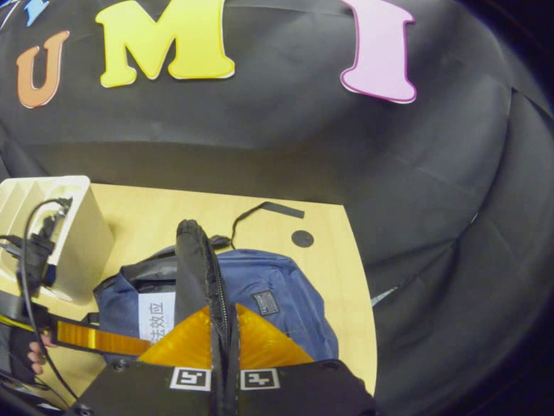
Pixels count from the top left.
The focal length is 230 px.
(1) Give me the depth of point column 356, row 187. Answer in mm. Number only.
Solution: 606
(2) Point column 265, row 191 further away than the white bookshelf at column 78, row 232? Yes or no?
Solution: Yes
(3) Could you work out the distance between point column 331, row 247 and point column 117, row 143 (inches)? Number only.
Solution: 26.1
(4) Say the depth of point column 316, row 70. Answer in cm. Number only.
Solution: 41.3
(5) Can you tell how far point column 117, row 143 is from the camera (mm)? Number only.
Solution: 537
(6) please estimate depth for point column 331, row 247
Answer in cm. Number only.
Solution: 55.1
